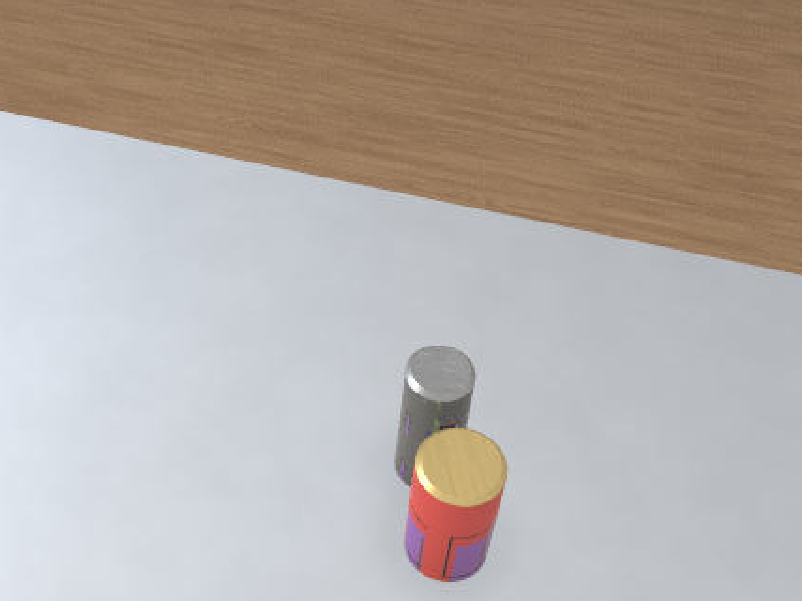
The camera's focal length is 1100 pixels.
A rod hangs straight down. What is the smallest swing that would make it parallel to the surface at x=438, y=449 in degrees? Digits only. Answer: 89
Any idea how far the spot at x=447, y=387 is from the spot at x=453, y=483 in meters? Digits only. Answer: 0.076
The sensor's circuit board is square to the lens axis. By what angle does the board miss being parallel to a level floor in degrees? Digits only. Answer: 42
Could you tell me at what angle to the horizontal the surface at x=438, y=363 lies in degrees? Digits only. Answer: 0
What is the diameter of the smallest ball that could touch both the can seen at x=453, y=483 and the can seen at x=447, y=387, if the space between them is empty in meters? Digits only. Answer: 0.016
